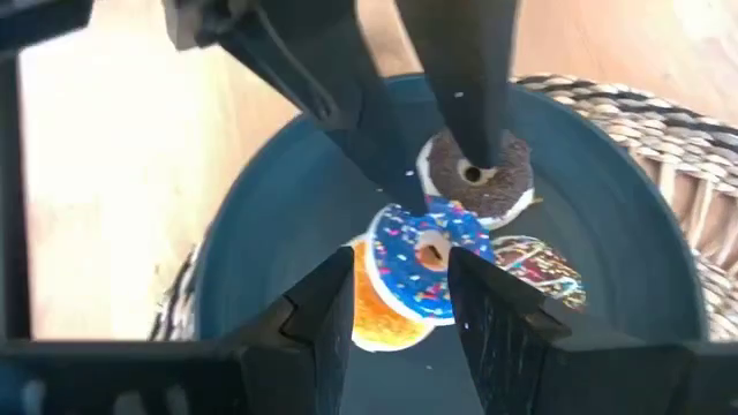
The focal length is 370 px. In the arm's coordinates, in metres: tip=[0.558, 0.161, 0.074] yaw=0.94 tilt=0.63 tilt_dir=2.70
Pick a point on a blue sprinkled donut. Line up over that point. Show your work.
Blue sprinkled donut: pixel (408, 278)
Where the gripper would land: (406, 274)
Gap right in the picture: about 0.001 m
Gap up in the picture: about -0.001 m
Picture right, in the arm's axes = (cos(yaw), sin(yaw)) = (cos(0.94), sin(0.94)) = (0.590, 0.808)
Picture up, in the arm's axes = (-sin(yaw), cos(yaw)) = (-0.808, 0.590)
Move = gap right * picture right + gap up * picture up = 0.001 * (0.590, 0.808) + (-0.001) * (-0.808, 0.590) = (0.001, 0.000) m
Goal = tip + move = (0.558, 0.161) + (0.001, 0.000) = (0.559, 0.161) m
Length of the move = sqrt(0.001^2 + 0.000^2) = 0.001 m
Lined up before moving (within 0.02 m)? 0.001 < 0.02, so yes
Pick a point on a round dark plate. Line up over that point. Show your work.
Round dark plate: pixel (303, 202)
Where the gripper would land: (406, 274)
Gap right in the picture: about -0.049 m
Gap up in the picture: about 0.036 m
Picture right, in the arm's axes = (cos(yaw), sin(yaw)) = (cos(0.94), sin(0.94)) = (0.590, 0.808)
Picture up, in the arm's axes = (-sin(yaw), cos(yaw)) = (-0.808, 0.590)
Move = gap right * picture right + gap up * picture up = -0.049 * (0.590, 0.808) + 0.036 * (-0.808, 0.590) = (-0.058, -0.018) m
Goal = tip + move = (0.558, 0.161) + (-0.058, -0.018) = (0.500, 0.143) m
Length of the move = sqrt((-0.058)^2 + (-0.018)^2) = 0.061 m
Lined up before moving (within 0.02 m)? 0.061 >= 0.02, so no
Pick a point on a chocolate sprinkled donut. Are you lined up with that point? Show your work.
Chocolate sprinkled donut: pixel (492, 190)
Where the gripper would land: (406, 274)
Gap right in the picture: about 0.036 m
Gap up in the picture: about 0.036 m
Picture right, in the arm's axes = (cos(yaw), sin(yaw)) = (cos(0.94), sin(0.94)) = (0.590, 0.808)
Picture up, in the arm's axes = (-sin(yaw), cos(yaw)) = (-0.808, 0.590)
Move = gap right * picture right + gap up * picture up = 0.036 * (0.590, 0.808) + 0.036 * (-0.808, 0.590) = (-0.008, 0.050) m
Goal = tip + move = (0.558, 0.161) + (-0.008, 0.050) = (0.550, 0.211) m
Length of the move = sqrt((-0.008)^2 + 0.050^2) = 0.051 m
Lined up (within 0.02 m)? 0.051 >= 0.02, so no
